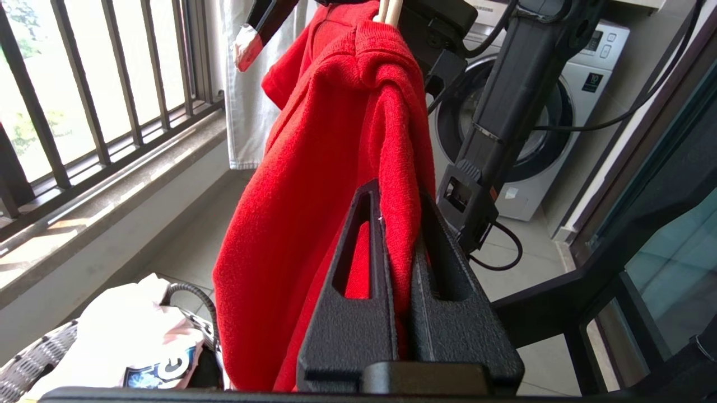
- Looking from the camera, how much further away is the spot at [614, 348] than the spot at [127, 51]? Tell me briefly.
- It's 16.9 cm farther away.
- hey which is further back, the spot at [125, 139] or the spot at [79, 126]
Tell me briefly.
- The spot at [125, 139] sits farther back.
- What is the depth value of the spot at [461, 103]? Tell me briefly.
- 139.1 cm or so.
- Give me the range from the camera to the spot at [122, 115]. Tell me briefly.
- 105.2 cm from the camera.
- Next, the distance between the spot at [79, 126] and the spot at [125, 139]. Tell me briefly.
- About 15.0 cm apart.
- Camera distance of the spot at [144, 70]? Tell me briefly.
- Approximately 107.8 cm.
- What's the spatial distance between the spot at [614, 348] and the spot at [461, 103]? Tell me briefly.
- It's about 98.4 cm.
